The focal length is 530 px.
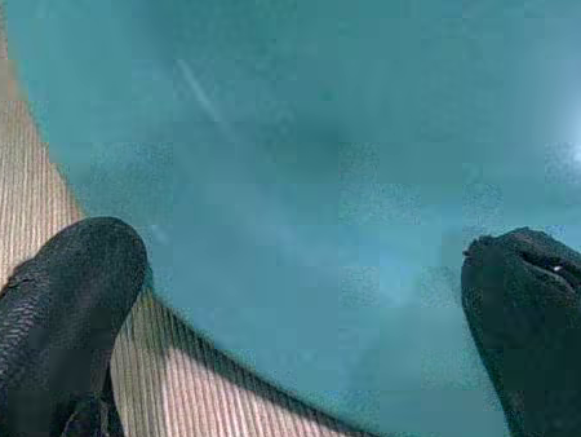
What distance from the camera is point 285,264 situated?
0.358ft

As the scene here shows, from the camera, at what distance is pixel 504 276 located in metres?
0.090

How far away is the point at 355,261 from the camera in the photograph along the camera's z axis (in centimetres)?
11.0

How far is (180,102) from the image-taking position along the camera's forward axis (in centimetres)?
12.1

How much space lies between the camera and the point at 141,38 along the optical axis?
12.3cm

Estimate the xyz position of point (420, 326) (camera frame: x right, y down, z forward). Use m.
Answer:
(0.024, 0.020, 0.102)

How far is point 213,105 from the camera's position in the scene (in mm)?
122

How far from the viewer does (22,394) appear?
6.0 cm

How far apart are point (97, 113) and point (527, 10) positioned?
0.097m

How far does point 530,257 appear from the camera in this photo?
3.47 inches

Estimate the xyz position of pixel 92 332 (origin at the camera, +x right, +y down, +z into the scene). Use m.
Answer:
(-0.029, 0.017, 0.076)

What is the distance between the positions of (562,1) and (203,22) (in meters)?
0.080

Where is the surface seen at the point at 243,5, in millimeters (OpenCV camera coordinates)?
(-11, -52, 126)

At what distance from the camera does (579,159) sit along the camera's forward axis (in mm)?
112

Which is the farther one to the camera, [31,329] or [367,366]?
[367,366]

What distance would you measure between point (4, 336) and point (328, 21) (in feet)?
0.316

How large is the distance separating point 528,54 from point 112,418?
0.374ft

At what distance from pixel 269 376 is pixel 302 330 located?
11 mm

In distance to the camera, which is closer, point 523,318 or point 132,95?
point 523,318

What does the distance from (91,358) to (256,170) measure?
0.056 meters

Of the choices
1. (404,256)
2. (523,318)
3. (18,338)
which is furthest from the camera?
(404,256)

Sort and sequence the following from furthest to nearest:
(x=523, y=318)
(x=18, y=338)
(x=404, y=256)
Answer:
(x=404, y=256) → (x=523, y=318) → (x=18, y=338)

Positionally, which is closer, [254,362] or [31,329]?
[31,329]
